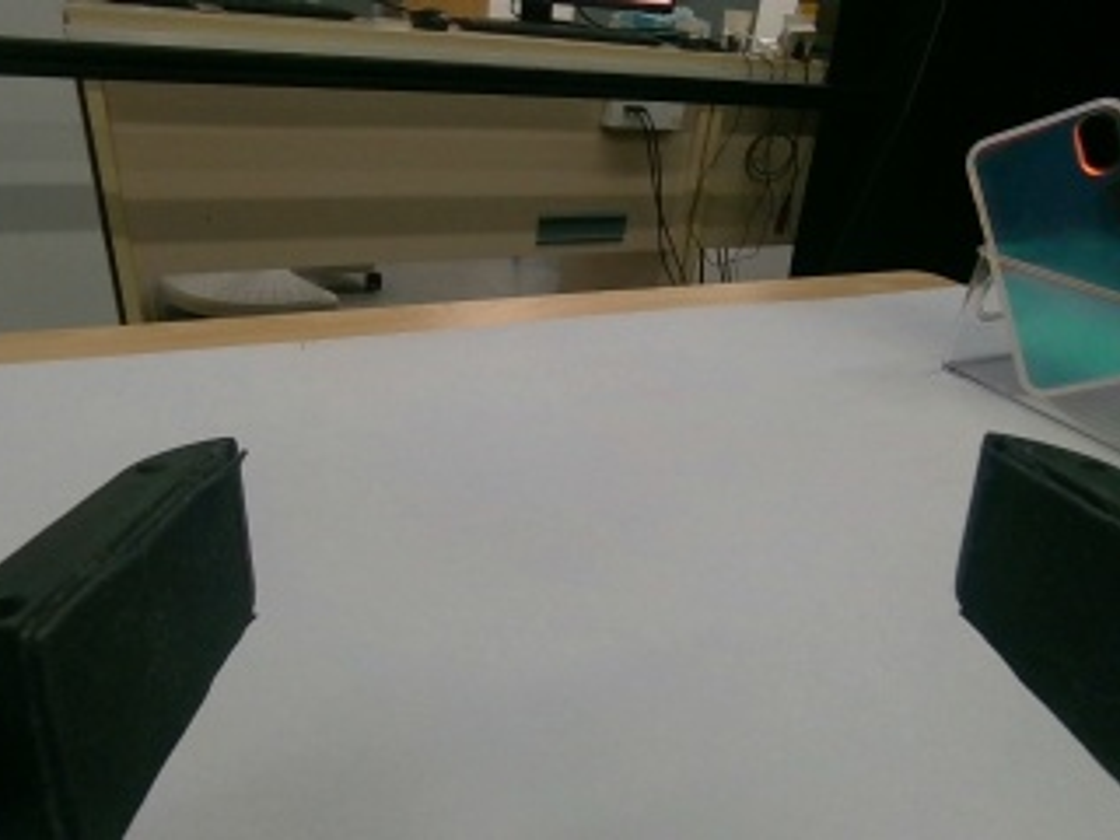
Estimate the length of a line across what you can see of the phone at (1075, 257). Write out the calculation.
True size ≈ 14.3 cm
Edges: (1042, 120), (1106, 382)
Size in pixels = √((1106 - 1042)² + (382 - 120)²) = 270 px
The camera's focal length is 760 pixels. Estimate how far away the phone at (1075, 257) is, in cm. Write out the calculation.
Distance = focal length · true size / size in pixels = 760 · 14.3 / 270 = 40.3 cm
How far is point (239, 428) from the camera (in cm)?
32.8
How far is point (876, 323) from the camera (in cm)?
51.8
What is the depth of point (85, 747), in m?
0.062
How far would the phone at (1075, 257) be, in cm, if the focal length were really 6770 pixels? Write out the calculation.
Distance = focal length · true size / size in pixels = 6770 · 14.3 / 270 = 358.6 cm
